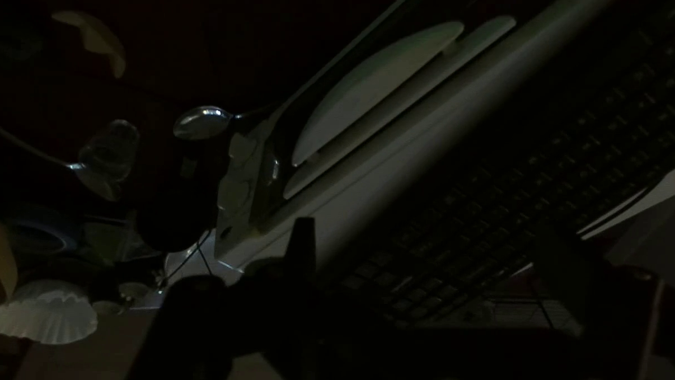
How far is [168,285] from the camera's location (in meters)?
0.641

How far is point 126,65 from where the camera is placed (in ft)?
1.408

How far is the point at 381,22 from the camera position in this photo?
38.2 centimetres

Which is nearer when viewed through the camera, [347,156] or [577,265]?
[577,265]

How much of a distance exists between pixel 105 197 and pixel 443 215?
42.5 centimetres

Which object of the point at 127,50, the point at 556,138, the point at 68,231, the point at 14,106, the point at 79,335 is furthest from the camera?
the point at 79,335

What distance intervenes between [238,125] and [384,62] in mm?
275

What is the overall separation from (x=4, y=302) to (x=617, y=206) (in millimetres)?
673

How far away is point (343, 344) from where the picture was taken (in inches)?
3.26

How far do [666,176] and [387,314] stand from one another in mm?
257

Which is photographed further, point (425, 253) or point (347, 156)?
point (425, 253)

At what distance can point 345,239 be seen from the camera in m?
0.345

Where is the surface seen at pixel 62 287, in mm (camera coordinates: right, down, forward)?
(-396, 140, 600)

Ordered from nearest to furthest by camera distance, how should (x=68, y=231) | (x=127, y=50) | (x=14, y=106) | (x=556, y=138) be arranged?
(x=556, y=138), (x=127, y=50), (x=14, y=106), (x=68, y=231)

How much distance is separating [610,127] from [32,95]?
0.539m

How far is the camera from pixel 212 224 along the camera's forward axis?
1.787 ft

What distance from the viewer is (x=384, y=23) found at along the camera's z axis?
370mm

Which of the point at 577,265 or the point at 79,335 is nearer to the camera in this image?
the point at 577,265

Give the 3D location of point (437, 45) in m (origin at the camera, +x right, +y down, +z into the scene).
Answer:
(0.060, -0.087, 0.245)

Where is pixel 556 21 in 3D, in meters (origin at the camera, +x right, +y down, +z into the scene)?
(0.125, -0.097, 0.233)

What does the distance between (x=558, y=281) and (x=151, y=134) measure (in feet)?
1.513

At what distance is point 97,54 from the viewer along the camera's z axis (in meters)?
0.417

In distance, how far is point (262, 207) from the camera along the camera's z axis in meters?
0.344
